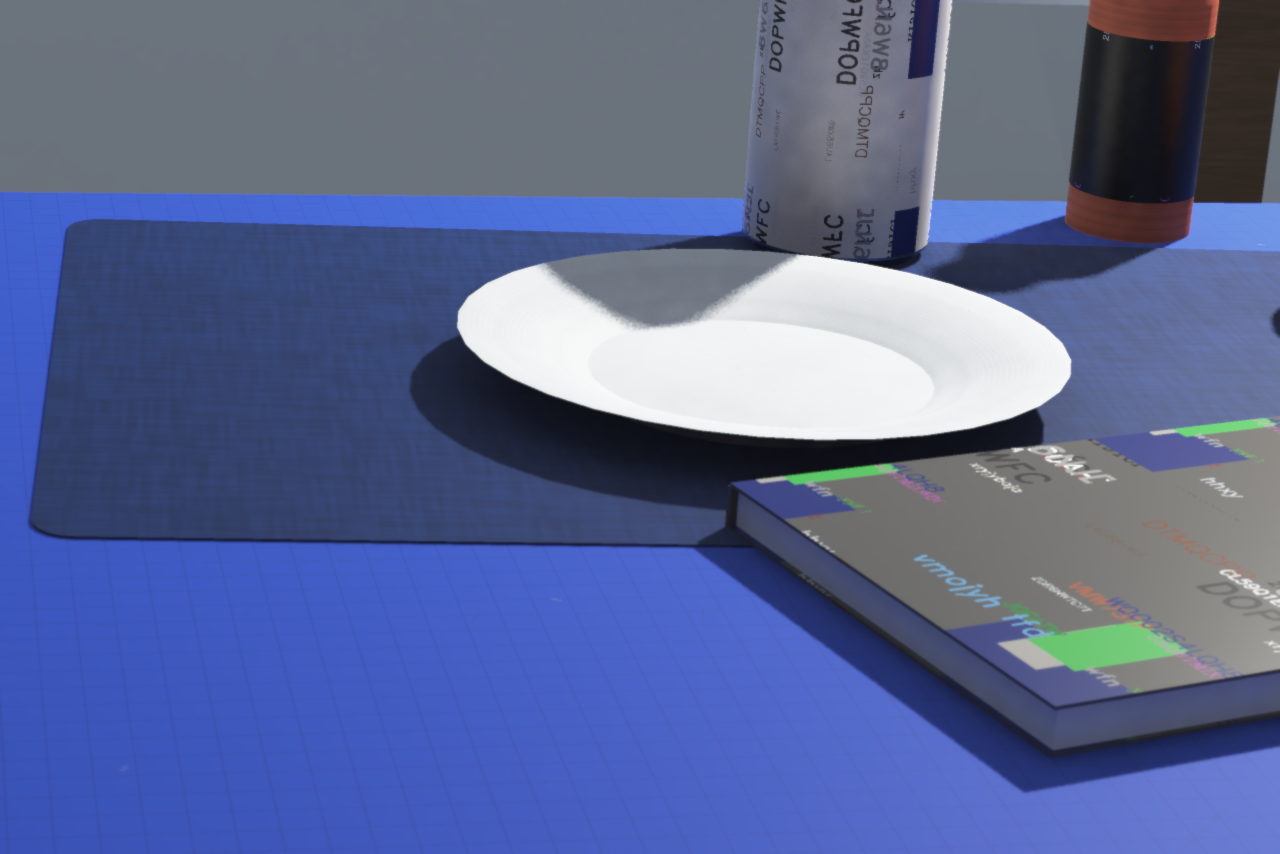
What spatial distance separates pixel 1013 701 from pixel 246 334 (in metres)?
0.334

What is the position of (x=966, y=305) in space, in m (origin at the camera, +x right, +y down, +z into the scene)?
(0.104, -0.039, 1.018)

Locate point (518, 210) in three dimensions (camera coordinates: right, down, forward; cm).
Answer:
(-4.4, -7.8, 114.7)

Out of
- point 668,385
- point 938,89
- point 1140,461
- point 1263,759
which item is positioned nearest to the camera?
point 1263,759

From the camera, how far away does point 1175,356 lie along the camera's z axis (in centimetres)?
103.0

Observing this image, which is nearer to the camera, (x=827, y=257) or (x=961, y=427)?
(x=961, y=427)

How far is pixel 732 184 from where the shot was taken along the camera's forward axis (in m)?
4.426

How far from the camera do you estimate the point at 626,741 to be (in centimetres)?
72.6

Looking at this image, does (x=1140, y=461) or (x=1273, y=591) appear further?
(x=1140, y=461)

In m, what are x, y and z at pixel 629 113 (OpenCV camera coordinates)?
(-0.016, -0.471, 4.779)

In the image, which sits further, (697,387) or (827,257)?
(827,257)

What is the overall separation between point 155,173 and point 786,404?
3.421 meters

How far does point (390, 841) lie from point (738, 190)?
12.315 feet

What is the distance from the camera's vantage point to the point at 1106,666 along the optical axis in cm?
75.1

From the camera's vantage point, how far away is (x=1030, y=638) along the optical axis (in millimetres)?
764

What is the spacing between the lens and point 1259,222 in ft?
3.939

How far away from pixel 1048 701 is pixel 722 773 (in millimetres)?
78

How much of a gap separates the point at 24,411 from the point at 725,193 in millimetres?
3495

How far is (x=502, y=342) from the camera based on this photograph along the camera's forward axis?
37.51 inches

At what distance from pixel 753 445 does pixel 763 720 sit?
189 mm

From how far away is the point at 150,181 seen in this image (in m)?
4.239

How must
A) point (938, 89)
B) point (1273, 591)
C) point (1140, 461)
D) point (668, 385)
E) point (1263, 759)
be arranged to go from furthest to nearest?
point (938, 89)
point (668, 385)
point (1140, 461)
point (1273, 591)
point (1263, 759)

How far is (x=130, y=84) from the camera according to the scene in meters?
4.743
